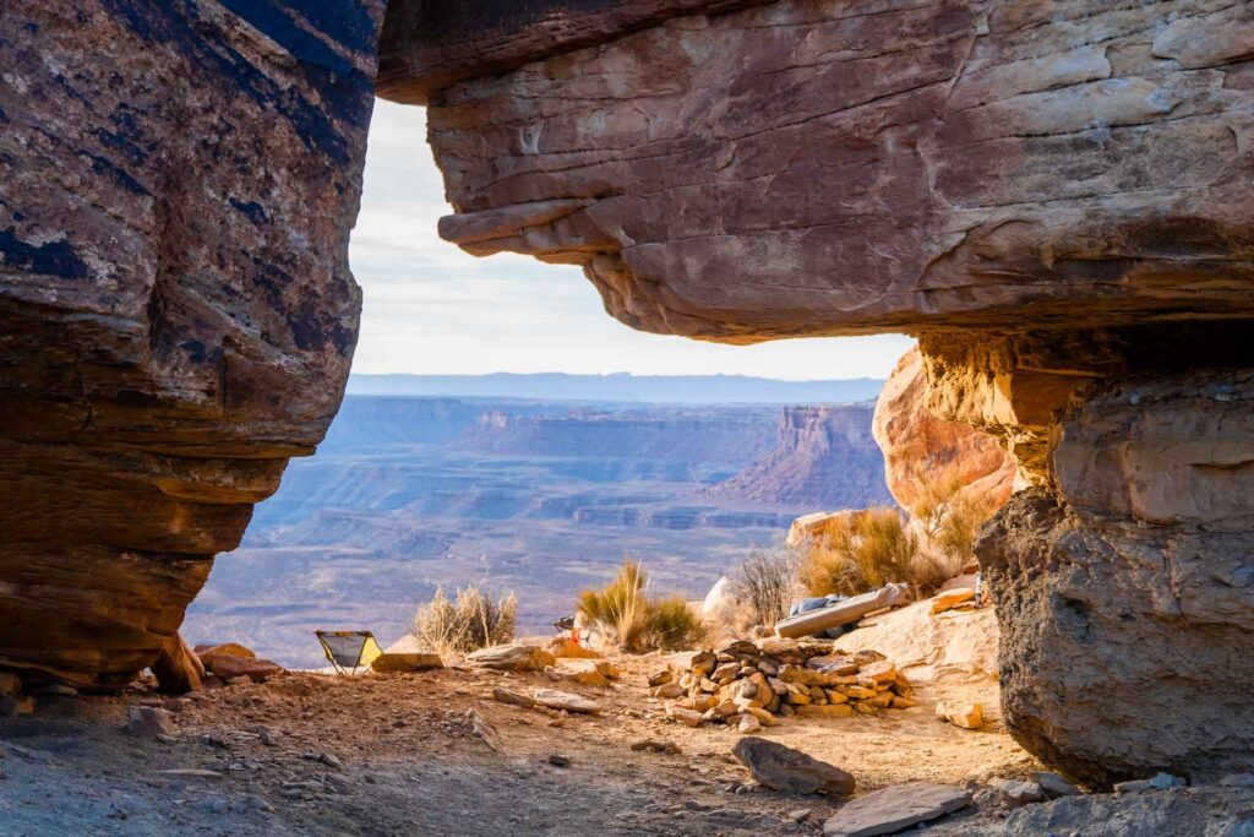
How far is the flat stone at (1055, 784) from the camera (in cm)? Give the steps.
Endpoints: (1029, 773), (1081, 793)
Actual size ≈ 24.7 cm
Apparent size = sqrt((1081 - 1029)^2 + (793 - 773)^2) = 56 px
Focal length ≈ 1190 px
Depth = focal length * actual size / apparent size = 1190 * 24.7 / 56 = 524.9 cm
